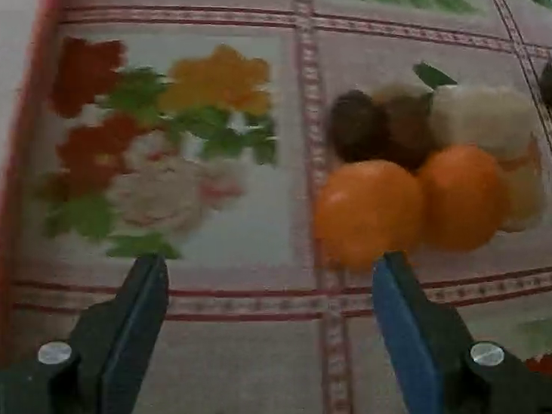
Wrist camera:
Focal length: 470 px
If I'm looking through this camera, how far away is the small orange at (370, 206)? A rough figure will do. 132 mm
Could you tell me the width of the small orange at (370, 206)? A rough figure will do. 34 mm
